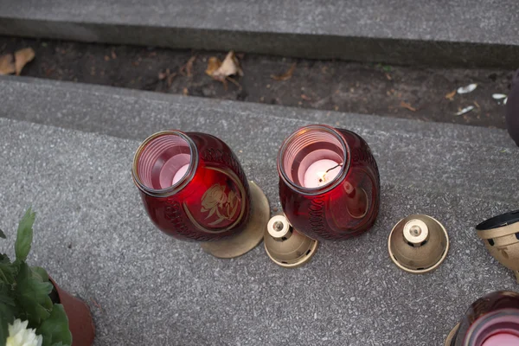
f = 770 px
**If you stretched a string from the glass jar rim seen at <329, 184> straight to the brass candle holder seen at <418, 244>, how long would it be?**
around 177 mm

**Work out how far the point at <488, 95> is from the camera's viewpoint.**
around 1388 mm

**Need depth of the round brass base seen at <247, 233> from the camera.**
around 1071 mm

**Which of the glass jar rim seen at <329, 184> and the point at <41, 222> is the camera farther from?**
the point at <41, 222>

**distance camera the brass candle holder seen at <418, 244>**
around 960 mm

